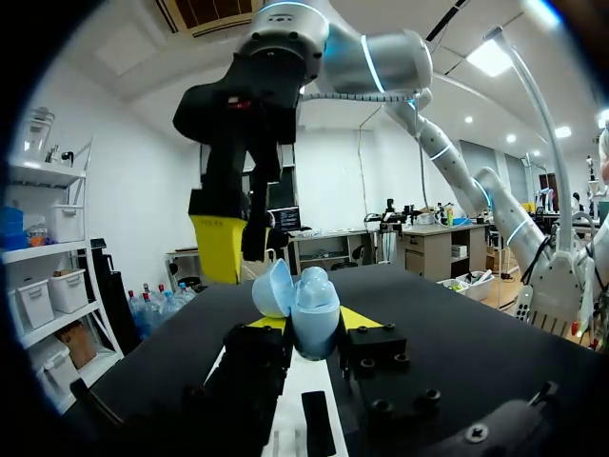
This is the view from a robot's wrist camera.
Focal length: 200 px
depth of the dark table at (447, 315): 1 foot
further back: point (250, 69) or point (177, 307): point (177, 307)
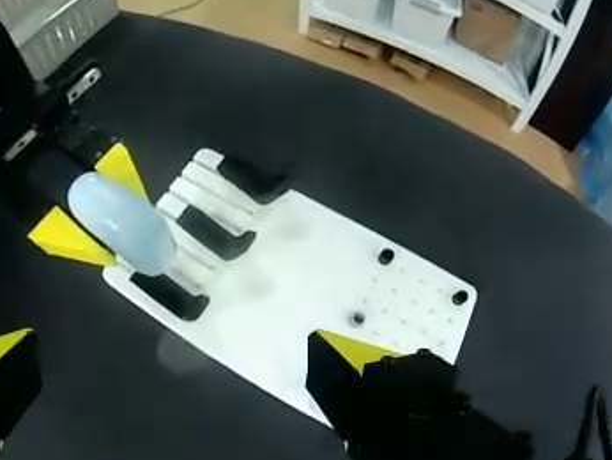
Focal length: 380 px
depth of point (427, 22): 4 feet
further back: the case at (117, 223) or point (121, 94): point (121, 94)
